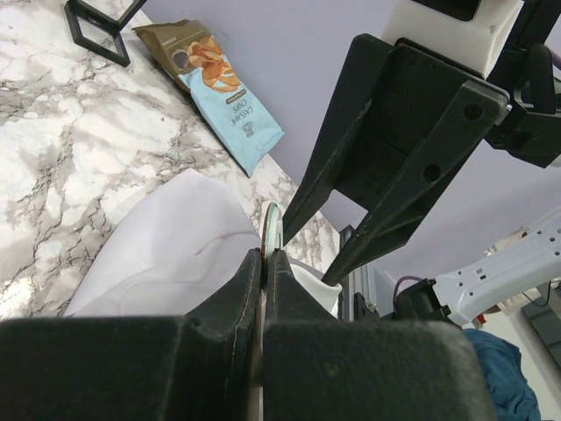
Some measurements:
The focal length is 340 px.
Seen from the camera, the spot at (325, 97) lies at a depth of 68.0 cm.
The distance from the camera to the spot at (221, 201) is 37.1 cm.
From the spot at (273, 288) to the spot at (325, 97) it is 64.0 cm.
